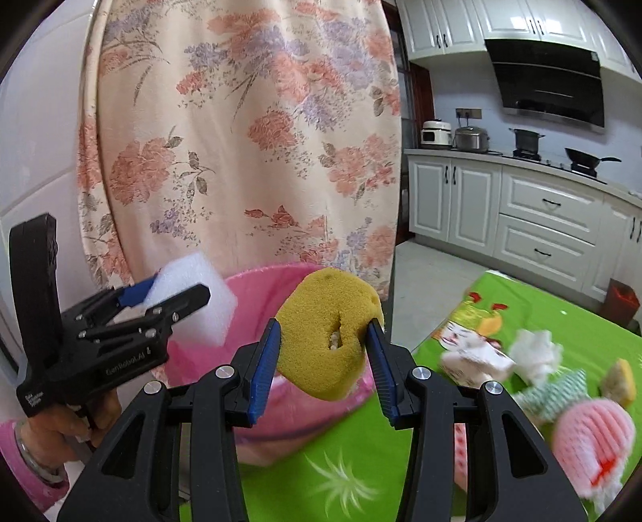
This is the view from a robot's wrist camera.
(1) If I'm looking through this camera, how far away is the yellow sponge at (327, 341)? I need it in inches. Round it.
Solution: The camera is 5 in from the yellow sponge at (327, 341).
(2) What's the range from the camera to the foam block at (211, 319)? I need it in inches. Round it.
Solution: Roughly 7 in from the viewpoint.
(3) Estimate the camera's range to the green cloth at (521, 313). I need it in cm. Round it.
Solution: Looks like 29 cm.
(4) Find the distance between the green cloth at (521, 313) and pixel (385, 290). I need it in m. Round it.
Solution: Roughly 0.43 m.
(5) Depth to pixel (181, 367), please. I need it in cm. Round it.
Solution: About 21 cm from the camera.
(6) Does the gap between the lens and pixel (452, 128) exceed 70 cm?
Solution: Yep.
